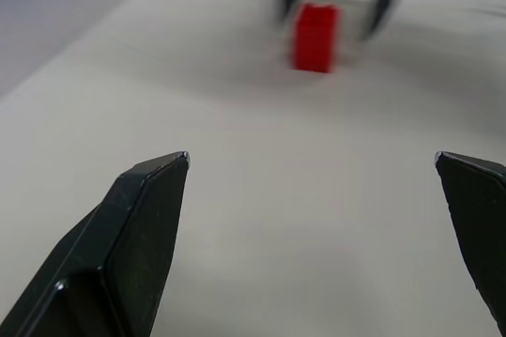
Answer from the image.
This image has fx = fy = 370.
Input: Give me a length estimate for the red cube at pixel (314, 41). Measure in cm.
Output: About 4.5 cm.
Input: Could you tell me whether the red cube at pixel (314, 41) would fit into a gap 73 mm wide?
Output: Yes
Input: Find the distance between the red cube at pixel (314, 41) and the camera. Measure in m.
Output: Close to 0.262 m.
